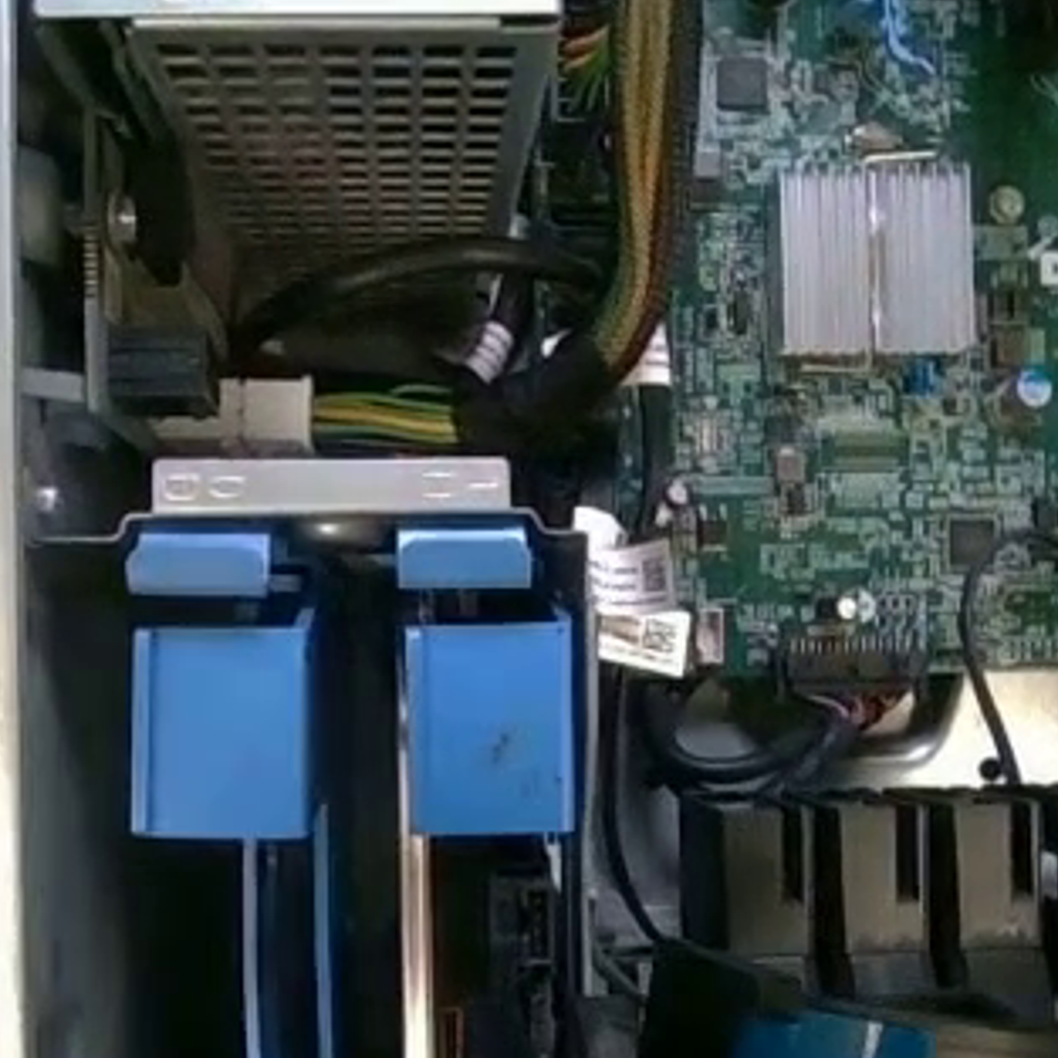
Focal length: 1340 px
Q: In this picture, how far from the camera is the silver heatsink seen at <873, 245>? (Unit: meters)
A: 0.299
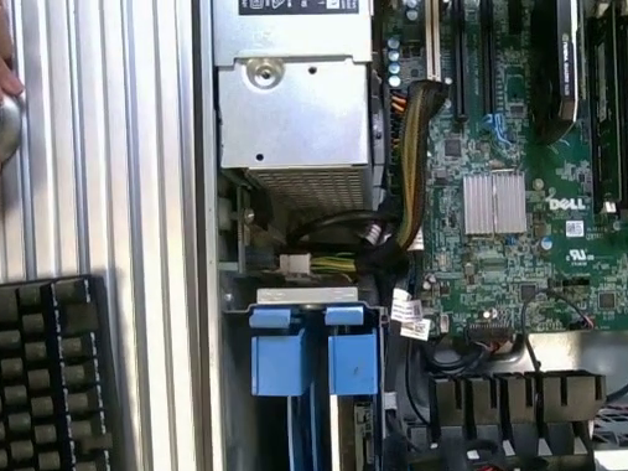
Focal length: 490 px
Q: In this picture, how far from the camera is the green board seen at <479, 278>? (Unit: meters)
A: 0.357
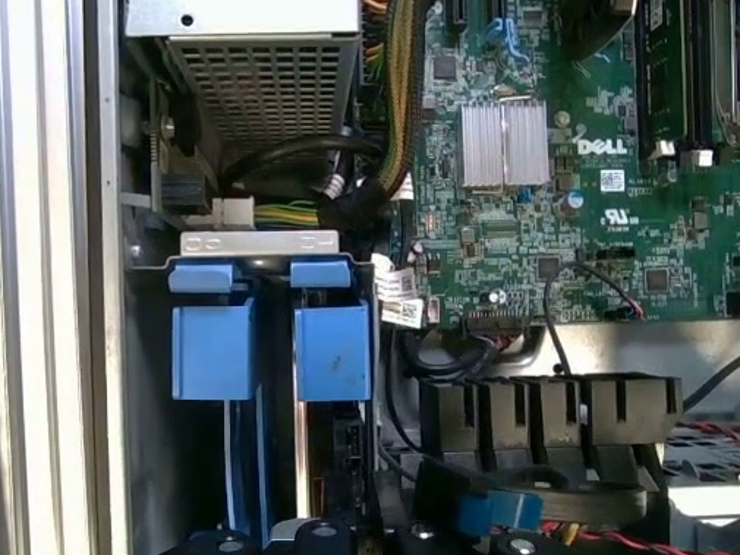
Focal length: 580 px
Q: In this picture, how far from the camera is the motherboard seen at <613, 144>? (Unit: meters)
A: 0.305
